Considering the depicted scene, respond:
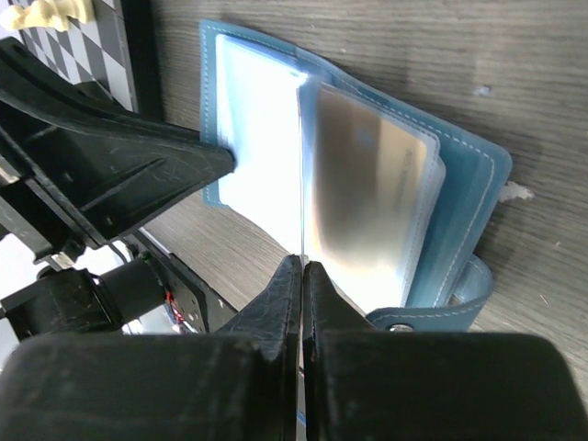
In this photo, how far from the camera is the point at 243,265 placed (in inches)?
11.95

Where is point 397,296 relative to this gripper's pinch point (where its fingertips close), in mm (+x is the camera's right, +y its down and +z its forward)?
(39, 14, 14)

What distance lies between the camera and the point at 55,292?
401 mm

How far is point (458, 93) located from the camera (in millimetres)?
120

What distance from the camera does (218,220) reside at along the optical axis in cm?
30.5

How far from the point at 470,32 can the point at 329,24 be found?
2.23 inches

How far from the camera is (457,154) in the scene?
0.12 metres

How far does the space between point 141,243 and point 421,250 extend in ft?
1.36

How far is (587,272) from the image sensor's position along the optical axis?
11.1 centimetres

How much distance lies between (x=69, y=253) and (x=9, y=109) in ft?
0.23

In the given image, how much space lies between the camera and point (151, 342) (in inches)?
1.36

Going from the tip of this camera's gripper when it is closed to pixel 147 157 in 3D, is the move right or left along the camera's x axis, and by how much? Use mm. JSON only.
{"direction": "left", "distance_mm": 79}

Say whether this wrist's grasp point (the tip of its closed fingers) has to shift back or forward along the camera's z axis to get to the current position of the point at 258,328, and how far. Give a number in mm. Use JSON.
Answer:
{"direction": "back", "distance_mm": 68}

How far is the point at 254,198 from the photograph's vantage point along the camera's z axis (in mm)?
217

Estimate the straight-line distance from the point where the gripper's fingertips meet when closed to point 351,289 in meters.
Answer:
0.05

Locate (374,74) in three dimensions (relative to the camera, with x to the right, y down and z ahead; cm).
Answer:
(2.9, -5.2, 14.2)

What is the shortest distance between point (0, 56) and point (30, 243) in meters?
0.09

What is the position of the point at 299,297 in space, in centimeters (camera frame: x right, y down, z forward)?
(0.1, 2.0, 10.2)

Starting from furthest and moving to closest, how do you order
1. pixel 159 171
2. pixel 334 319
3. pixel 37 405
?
pixel 159 171, pixel 334 319, pixel 37 405

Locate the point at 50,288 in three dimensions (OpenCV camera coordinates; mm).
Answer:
(-241, 67, 402)

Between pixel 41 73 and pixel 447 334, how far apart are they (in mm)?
230

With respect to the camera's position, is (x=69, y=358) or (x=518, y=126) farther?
(x=518, y=126)

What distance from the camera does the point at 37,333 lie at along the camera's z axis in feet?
1.25

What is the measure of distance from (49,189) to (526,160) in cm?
19.9

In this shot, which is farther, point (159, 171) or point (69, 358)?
point (159, 171)

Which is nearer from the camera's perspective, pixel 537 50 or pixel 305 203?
pixel 537 50

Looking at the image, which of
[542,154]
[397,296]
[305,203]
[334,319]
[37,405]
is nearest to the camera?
[37,405]
